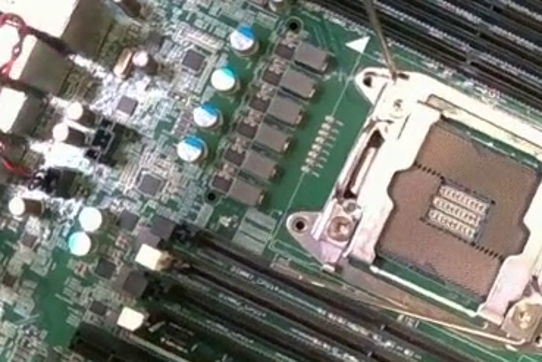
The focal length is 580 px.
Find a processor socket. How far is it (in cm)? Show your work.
Position in the image: (466, 211)
Opposite edges: (407, 312), (503, 112)
Apparent size = √((503 − 407)² + (312 − 112)²) = 222 px
Actual size ≈ 7.8 cm
Depth = focal length × actual size / apparent size = 580 × 7.8 / 222 = 20.4 cm
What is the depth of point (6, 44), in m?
0.18
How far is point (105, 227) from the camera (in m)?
0.20
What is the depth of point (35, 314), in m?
0.21
